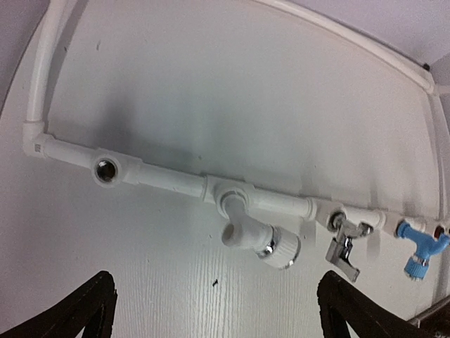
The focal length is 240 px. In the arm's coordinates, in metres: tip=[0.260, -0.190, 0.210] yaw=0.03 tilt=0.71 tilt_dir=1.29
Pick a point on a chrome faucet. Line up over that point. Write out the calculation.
Chrome faucet: pixel (349, 232)
Spot straight below the gripper: (178, 241)
Gap right in the image ≈ 0.189 m
Gap up in the image ≈ 0.007 m
Image right, in the arm's axes = (cos(yaw), sin(yaw)) = (cos(0.03), sin(0.03)) = (1.000, 0.030)
Image up, in the arm's axes = (-sin(yaw), cos(yaw)) = (-0.030, 1.000)
Move = gap right × image right + gap up × image up = 0.189 × (1.000, 0.030) + 0.007 × (-0.030, 1.000) = (0.189, 0.013) m
New position = tip + move = (0.260, -0.190) + (0.189, 0.013) = (0.449, -0.177) m
Distance to move = √(0.189² + 0.013²) = 0.189 m
Lined up to begin with (within 0.02 m)? 0.189 ≥ 0.02, so no
